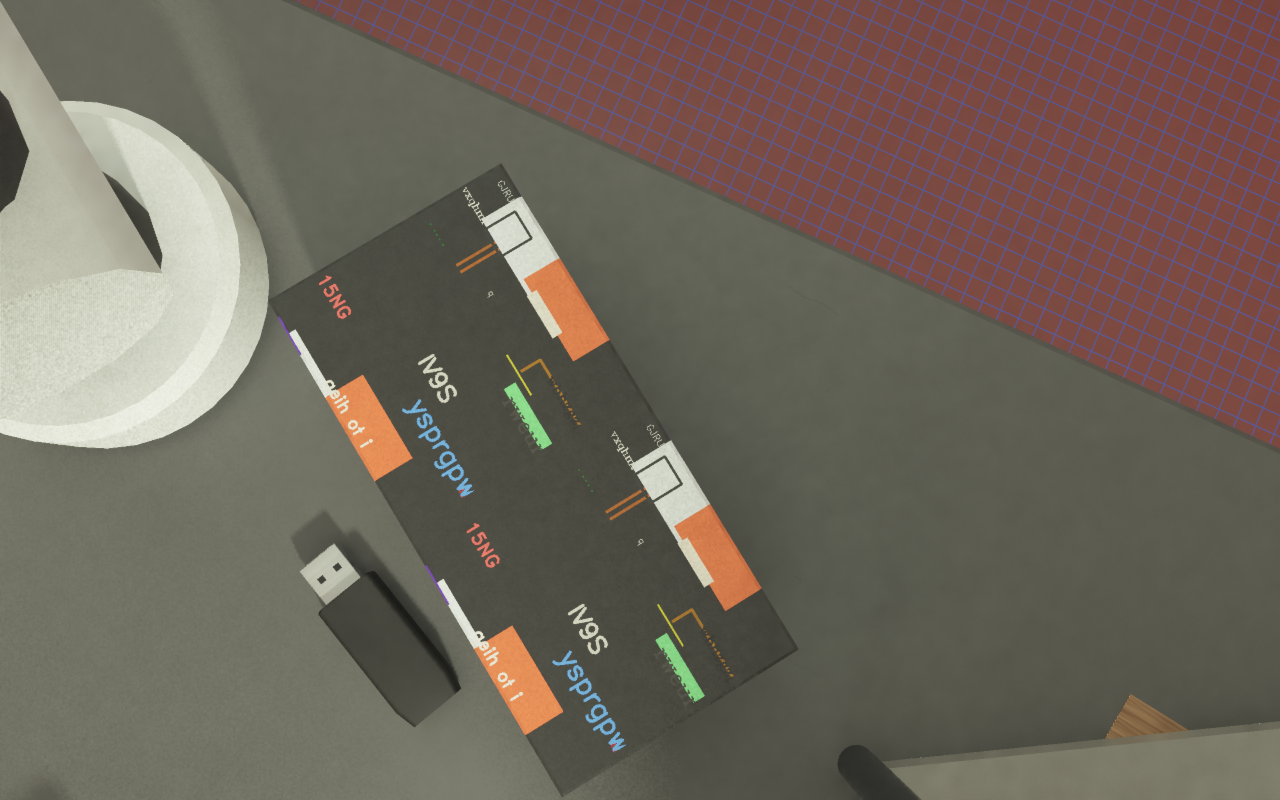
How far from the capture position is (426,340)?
27.7cm

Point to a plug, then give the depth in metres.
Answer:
(381, 636), 0.341 metres

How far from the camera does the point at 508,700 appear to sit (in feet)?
0.888

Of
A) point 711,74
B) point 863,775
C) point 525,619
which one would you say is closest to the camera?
point 525,619

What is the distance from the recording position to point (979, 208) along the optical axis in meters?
1.207

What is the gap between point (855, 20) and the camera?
1221 millimetres

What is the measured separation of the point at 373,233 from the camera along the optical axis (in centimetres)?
35.9

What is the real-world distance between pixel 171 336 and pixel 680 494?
139 millimetres

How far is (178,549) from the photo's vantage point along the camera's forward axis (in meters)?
0.351

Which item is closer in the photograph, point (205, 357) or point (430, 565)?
point (430, 565)

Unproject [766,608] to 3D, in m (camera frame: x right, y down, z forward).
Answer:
(0.027, 0.045, 0.273)

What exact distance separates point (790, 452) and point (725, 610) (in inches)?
3.60

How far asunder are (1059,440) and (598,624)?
156mm

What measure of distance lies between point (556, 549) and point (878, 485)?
0.118m

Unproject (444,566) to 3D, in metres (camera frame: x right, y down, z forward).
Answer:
(-0.042, 0.036, 0.273)

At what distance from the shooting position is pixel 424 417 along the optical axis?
0.276m

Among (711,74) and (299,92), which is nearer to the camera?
(299,92)

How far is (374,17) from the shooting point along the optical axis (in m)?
1.214
